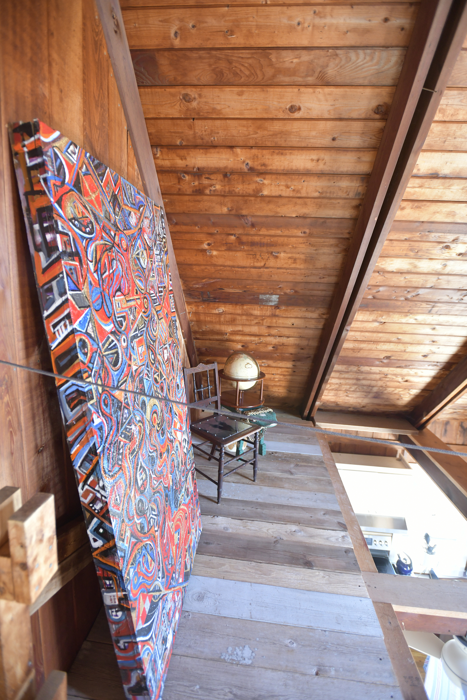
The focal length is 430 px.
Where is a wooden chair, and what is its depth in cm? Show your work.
Position in the image: (218, 425)
Opposite edges: (197, 366), (253, 479)
Apparent size = sqrt((253 - 197)^2 + (479 - 366)^2) = 126 px
Actual size: about 83.5 cm
Distance from the camera = focal length * actual size / apparent size = 430 * 83.5 / 126 = 285.0 cm
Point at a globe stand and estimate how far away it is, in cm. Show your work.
Position in the image: (240, 395)
Opposite edges: (221, 390), (262, 398)
Apparent size = sqrt((262 - 221)^2 + (398 - 390)^2) = 42 px
Actual size: about 31.5 cm
Distance from the camera = focal length * actual size / apparent size = 430 * 31.5 / 42 = 322.5 cm
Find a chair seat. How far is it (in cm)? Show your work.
Position in the image: (224, 429)
Opposite edges: (191, 428), (260, 429)
Apparent size = sqrt((260 - 191)^2 + (429 - 428)^2) = 69 px
Actual size: about 43.9 cm
Distance from the camera = focal length * actual size / apparent size = 430 * 43.9 / 69 = 273.6 cm
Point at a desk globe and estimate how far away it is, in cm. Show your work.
Position in the image: (241, 381)
Opposite edges: (240, 351), (242, 408)
Apparent size = sqrt((242 - 240)^2 + (408 - 351)^2) = 57 px
Actual size: about 40.9 cm
Distance from the camera = focal length * actual size / apparent size = 430 * 40.9 / 57 = 308.5 cm
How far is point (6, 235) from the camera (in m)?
1.319
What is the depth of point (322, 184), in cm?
237.8
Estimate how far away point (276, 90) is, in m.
2.068
